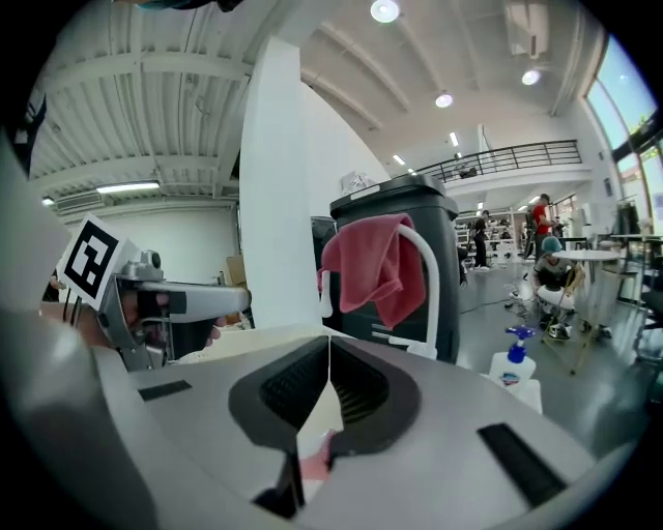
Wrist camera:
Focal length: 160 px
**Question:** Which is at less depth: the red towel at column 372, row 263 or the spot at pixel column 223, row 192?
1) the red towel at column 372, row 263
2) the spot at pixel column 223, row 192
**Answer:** 1

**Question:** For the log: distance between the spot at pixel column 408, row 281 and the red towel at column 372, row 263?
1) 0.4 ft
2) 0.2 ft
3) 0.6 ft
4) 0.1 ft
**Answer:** 2

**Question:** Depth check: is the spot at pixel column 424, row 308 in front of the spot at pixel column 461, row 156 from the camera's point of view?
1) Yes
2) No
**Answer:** 1

